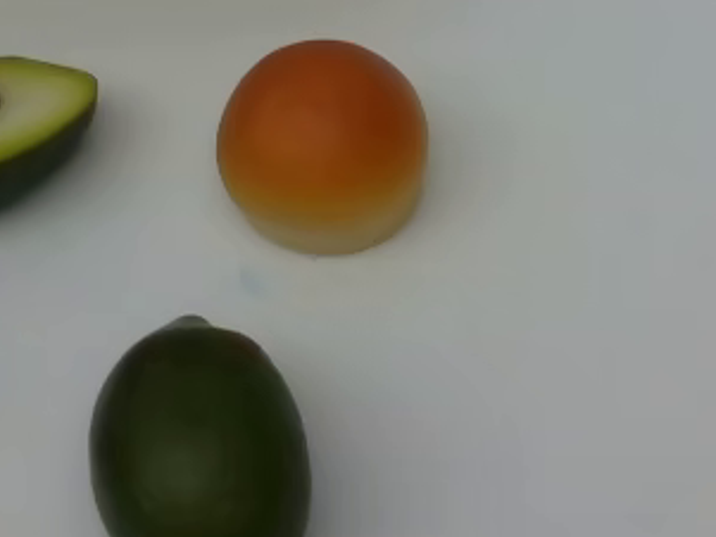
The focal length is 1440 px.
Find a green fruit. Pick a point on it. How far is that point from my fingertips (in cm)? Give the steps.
Where the fingertips would meet: at (275, 426), depth ≈ 12.0 cm
Green fruit: at (201, 455), depth ≈ 35.2 cm
Ahead = object depth − fingertip depth = 35.2 − 12.0 = 23.2 cm
Right of the fingertips ≈ -1.3 cm
Down from the fingertips ≈ 6.4 cm
Total distance = √(ahead² + right² + down²) = √(23.2² + (-1.3)² + 6.4²) = 24.1 cm
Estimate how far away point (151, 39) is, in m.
0.530
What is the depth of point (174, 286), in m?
0.454
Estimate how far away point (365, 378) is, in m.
0.428
